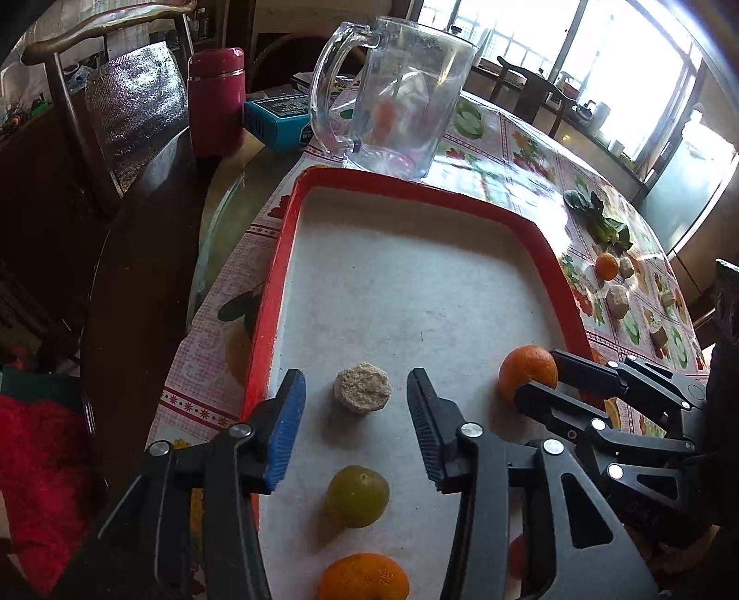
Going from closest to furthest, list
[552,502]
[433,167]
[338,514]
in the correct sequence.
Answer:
[552,502], [338,514], [433,167]

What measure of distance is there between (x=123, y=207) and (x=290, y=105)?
20.9 cm

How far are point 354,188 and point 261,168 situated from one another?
3.85 inches

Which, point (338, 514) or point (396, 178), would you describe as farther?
point (396, 178)

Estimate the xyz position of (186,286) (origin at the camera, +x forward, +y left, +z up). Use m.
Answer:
(0.180, 0.122, 0.012)

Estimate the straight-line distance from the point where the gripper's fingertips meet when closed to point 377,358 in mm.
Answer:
20

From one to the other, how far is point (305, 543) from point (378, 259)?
16.6 cm

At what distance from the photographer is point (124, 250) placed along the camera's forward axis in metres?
0.187

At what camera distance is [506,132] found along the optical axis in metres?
0.337

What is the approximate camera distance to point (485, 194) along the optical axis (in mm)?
275

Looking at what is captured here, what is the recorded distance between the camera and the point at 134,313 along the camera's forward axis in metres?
0.160

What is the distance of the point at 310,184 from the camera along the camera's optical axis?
0.186 metres

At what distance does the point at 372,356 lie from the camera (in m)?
0.146

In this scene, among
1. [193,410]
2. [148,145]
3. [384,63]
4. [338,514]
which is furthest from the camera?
[148,145]

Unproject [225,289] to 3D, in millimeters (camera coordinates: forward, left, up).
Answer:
(153, 75, 8)

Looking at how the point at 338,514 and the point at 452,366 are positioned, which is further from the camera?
the point at 452,366

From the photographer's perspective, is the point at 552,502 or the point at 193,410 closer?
the point at 552,502

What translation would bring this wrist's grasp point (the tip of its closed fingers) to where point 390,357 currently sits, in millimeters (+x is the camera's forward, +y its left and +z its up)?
(17, -19, 6)

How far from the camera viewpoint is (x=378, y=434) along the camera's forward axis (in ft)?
0.408

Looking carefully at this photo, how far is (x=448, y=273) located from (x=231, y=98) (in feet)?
0.933

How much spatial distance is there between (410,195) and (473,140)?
0.215m

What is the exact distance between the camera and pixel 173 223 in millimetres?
212

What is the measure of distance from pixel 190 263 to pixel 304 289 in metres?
0.104

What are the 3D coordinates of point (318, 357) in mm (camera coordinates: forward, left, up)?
(140, 18, -28)

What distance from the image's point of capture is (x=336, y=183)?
0.193 meters

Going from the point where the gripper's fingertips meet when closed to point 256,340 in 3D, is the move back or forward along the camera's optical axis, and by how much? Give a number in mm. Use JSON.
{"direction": "back", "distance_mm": 24}

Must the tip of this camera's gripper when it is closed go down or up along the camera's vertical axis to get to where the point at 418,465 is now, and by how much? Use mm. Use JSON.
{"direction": "down", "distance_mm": 44}
